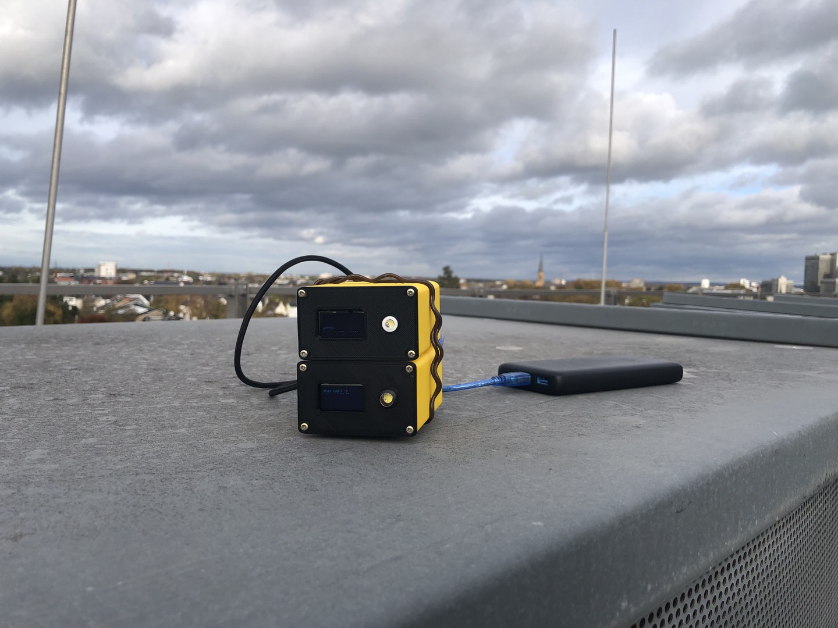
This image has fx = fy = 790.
Question: What width must the gripper clear to close on the black front panel located at column 357, row 323? Reply in plain English.
Answer: Just about 74 millimeters.

Question: Depth to the blue usb cable, please. Reply in plain English.
Answer: Its depth is about 637 millimeters.

Question: In this picture, how far from the camera is the black front panel located at column 357, row 323? Reply in plain English.
Answer: The camera is 481 millimeters from the black front panel located at column 357, row 323.

Question: what depth is the black power bank at
Reply in plain English.
Answer: Depth: 642 millimeters.

Question: how long the black power bank is? Reply in plain English.
Answer: About 153 millimeters.

